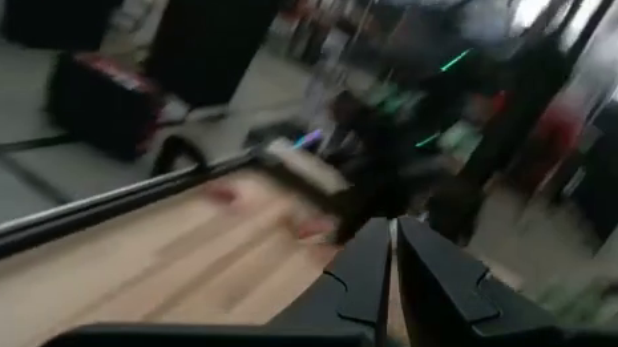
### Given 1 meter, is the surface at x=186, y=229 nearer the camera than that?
Yes

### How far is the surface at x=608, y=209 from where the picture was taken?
4.15 meters

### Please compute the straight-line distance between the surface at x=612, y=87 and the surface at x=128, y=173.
4.30 meters

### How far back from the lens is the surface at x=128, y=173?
2.34 meters

